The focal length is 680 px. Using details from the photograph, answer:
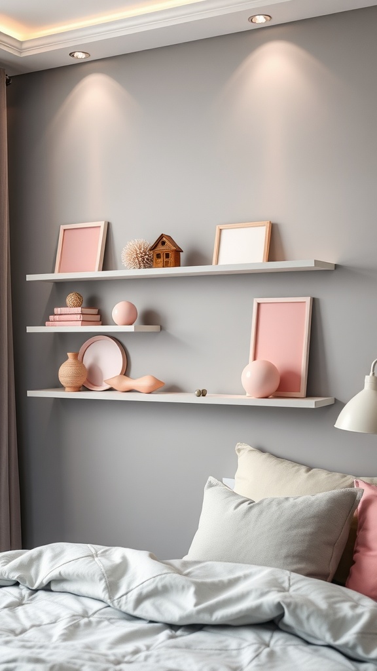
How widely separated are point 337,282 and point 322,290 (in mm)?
65

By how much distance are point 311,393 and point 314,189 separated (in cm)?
80

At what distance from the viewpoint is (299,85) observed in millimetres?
2688

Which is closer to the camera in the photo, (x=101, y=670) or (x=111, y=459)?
(x=101, y=670)

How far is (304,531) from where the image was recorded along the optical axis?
207cm

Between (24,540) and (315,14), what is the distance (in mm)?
2702

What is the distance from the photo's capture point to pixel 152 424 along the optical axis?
9.91 feet

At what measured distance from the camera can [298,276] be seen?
8.82 ft

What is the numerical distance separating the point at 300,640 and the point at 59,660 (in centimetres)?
58

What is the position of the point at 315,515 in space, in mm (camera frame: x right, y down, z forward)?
(393, 554, 2102)

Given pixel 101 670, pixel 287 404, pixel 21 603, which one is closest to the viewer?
pixel 101 670

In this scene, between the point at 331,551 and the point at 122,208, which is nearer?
the point at 331,551

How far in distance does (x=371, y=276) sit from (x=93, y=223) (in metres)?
1.30

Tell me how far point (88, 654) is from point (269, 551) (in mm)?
683

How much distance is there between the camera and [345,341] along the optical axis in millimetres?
2598

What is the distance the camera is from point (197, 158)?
114 inches

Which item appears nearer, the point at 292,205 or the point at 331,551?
the point at 331,551

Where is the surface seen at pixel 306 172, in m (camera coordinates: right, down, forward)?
(0.46, -0.64, 2.67)

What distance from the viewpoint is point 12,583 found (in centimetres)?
205

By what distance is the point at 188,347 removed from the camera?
293 centimetres

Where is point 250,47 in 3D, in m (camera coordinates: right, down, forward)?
(0.25, -1.18, 2.78)

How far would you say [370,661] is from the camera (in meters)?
1.55

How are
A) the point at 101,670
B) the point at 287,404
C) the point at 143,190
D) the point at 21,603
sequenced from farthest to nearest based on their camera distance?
the point at 143,190 > the point at 287,404 > the point at 21,603 > the point at 101,670
